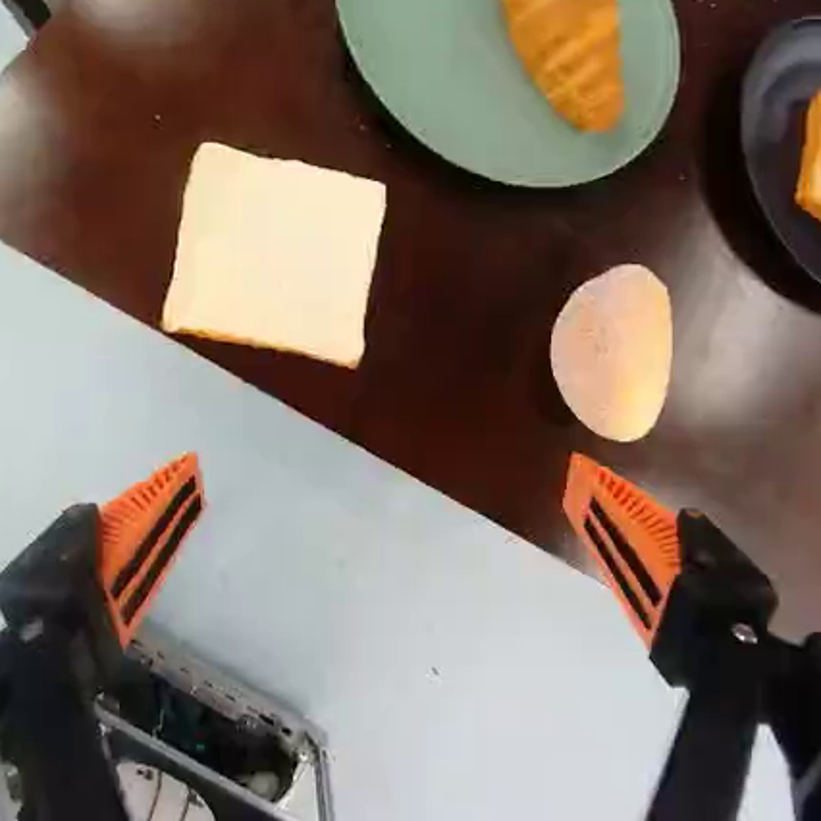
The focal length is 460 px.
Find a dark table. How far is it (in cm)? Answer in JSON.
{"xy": [494, 467], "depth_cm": 29.2}
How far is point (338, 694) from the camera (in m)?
0.97
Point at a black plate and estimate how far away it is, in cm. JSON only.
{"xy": [783, 222], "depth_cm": 34.6}
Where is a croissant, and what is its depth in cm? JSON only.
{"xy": [563, 33], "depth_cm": 28.9}
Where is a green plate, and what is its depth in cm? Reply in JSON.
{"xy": [424, 60], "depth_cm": 30.4}
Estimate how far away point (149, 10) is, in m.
0.28
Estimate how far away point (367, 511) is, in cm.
100.1
